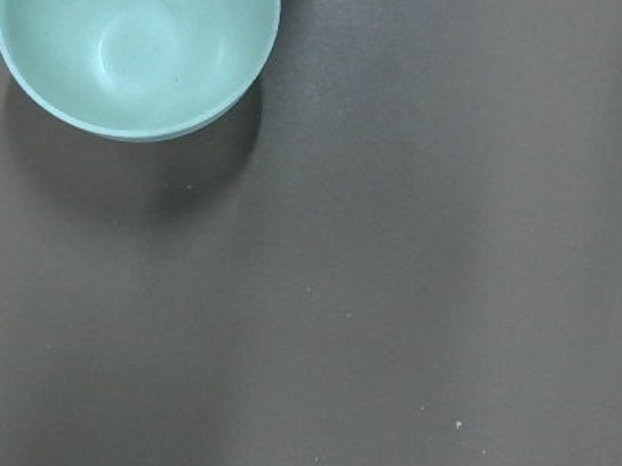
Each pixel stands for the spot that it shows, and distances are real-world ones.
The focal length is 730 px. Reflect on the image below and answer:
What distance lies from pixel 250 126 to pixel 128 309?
0.383ft

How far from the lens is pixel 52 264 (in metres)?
0.36

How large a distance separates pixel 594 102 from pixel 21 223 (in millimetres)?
314

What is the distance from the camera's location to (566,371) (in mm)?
379

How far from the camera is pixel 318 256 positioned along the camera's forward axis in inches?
14.89

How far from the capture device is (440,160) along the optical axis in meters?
0.40

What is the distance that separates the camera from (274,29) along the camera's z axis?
33.9cm

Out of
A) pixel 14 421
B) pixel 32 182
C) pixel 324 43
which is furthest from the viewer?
pixel 324 43

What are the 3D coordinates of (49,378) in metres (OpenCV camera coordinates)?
(-0.130, 0.073, 0.353)

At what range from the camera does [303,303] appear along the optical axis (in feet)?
1.22

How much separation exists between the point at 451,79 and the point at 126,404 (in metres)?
0.24

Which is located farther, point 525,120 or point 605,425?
point 525,120

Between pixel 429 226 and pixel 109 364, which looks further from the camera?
pixel 429 226

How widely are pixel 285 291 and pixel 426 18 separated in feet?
0.56

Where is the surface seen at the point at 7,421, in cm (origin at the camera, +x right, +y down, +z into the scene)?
(-15.0, 9.3, 34.7)

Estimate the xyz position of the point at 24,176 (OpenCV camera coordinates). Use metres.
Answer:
(-0.150, -0.030, 0.372)

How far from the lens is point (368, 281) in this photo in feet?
1.24

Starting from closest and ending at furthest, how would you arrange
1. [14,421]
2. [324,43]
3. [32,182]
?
[14,421]
[32,182]
[324,43]

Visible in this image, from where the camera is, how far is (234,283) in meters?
0.37

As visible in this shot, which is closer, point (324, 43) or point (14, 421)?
point (14, 421)

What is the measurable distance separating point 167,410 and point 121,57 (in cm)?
18.8

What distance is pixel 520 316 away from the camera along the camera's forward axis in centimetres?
38.2

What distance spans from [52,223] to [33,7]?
4.30 inches
